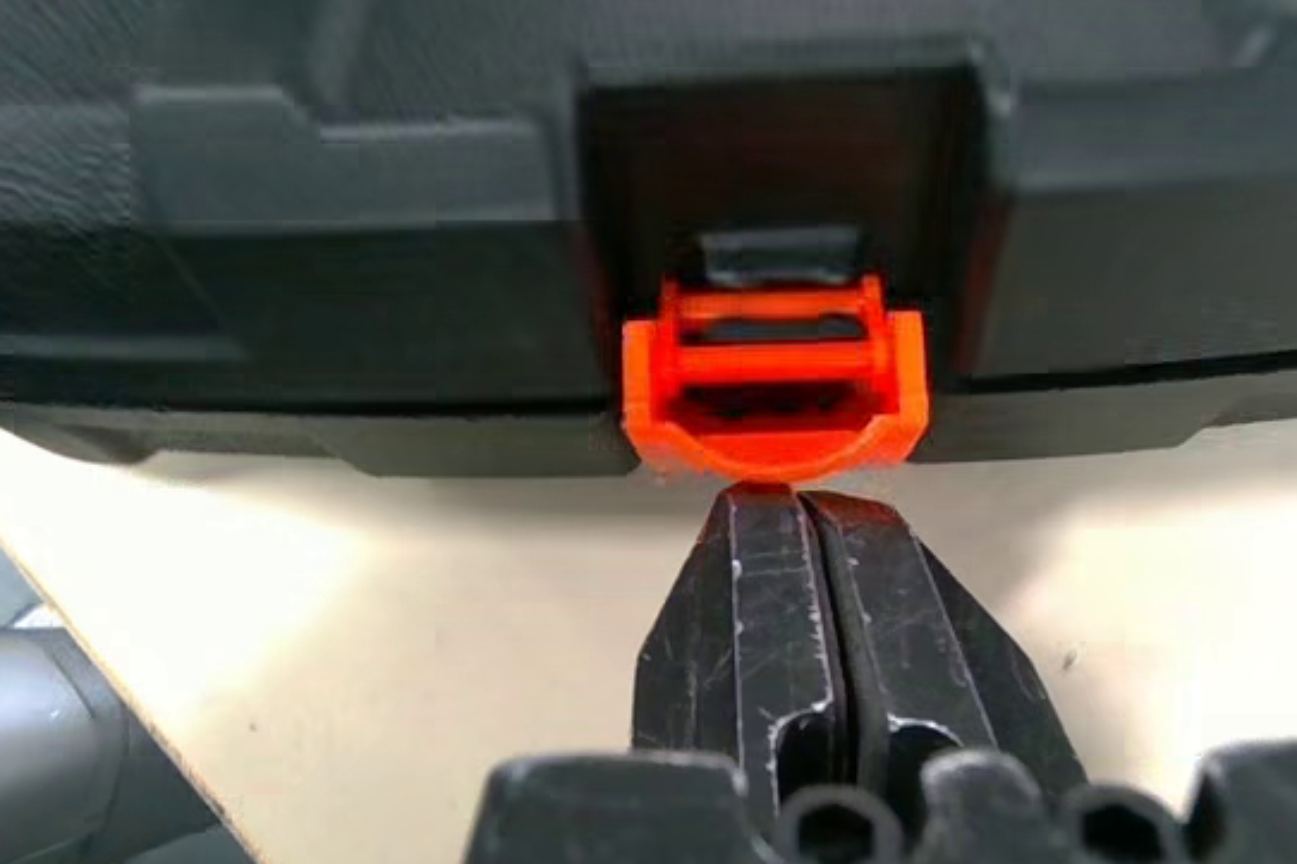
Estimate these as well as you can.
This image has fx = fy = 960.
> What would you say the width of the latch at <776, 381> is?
2 centimeters
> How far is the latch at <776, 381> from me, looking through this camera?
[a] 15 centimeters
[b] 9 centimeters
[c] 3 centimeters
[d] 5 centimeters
[b] 9 centimeters
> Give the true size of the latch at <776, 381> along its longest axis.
3 centimeters
